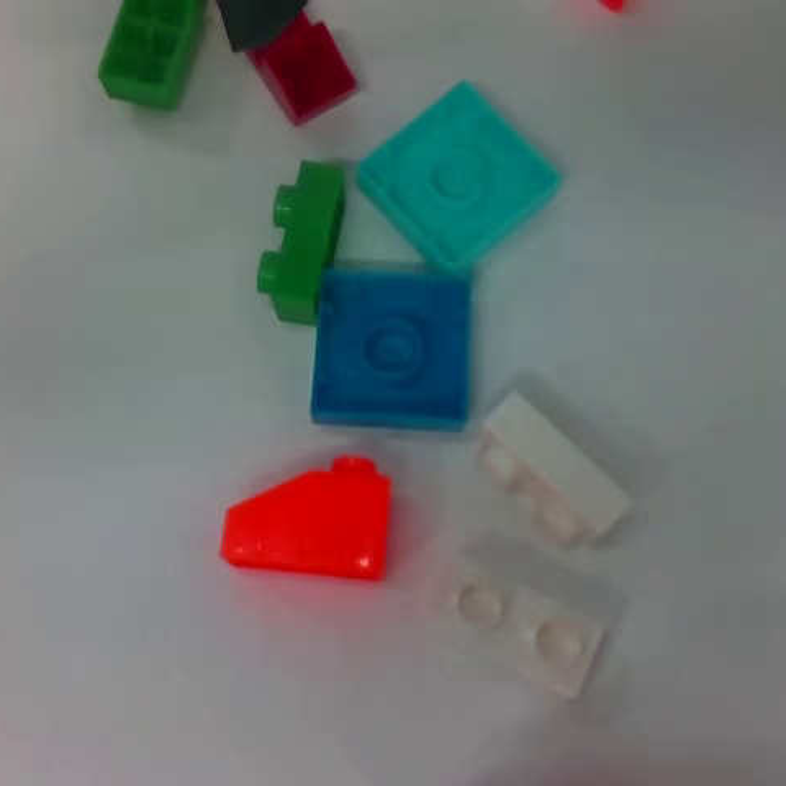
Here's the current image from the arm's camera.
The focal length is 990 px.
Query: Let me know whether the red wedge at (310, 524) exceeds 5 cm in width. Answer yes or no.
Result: No
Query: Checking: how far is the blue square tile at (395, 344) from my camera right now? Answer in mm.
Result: 207
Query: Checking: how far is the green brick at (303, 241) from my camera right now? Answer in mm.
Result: 209
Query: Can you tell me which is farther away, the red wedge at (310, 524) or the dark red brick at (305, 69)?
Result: dark red brick
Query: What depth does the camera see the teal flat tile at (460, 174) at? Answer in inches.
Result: 8.6
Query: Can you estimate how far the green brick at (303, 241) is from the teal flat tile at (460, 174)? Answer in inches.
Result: 1.5
